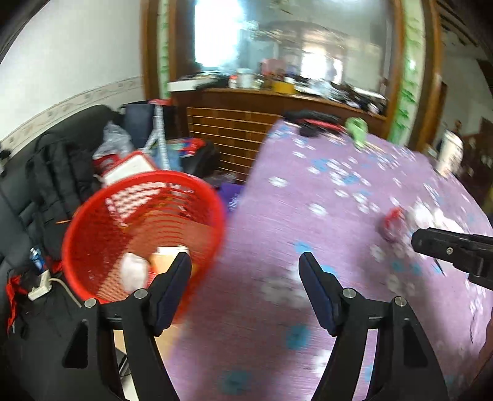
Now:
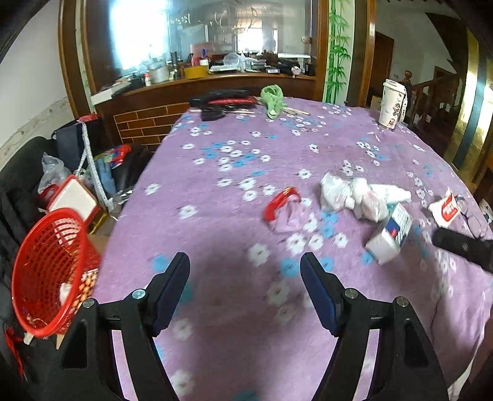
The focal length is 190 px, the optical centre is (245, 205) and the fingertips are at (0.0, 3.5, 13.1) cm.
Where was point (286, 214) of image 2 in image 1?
[396, 226]
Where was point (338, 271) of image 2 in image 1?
[423, 275]
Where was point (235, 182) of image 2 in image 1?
[350, 195]
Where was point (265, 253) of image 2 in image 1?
[382, 253]
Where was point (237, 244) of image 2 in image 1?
[363, 242]
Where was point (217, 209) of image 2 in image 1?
[343, 213]
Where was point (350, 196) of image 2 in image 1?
[431, 221]
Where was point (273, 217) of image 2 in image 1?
[387, 227]
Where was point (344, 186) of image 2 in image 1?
[428, 213]
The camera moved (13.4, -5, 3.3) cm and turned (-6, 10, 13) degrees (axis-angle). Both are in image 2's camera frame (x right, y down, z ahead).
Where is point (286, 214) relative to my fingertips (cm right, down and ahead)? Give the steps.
Match in image 1: (396, 226)
Lens distortion: too large to triangulate
Estimated depth ≈ 21.4 cm
Right of the camera = (x - centre x) · depth / focal length = (286 - 245) · 21.4 / 190 = 4.6 cm
Down from the camera = (y - centre y) · depth / focal length = (214 - 205) · 21.4 / 190 = 1.0 cm
From the fingertips = (right, down, depth) - fingertips = (4.6, 1.0, 21.4) - (0.0, 3.5, 13.1) = (4.6, -2.5, 8.3) cm
Between the fingers? no
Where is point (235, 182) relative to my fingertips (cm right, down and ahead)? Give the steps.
Match in image 1: (350, 195)
Lens distortion: too large to triangulate
Estimated depth ≈ 28.7 cm
Right of the camera = (x - centre x) · depth / focal length = (235 - 245) · 28.7 / 190 = -1.5 cm
Down from the camera = (y - centre y) · depth / focal length = (182 - 205) · 28.7 / 190 = -3.5 cm
From the fingertips = (right, down, depth) - fingertips = (-1.5, -3.5, 28.7) - (0.0, 3.5, 13.1) = (-1.5, -7.0, 15.6) cm
Between the fingers? no
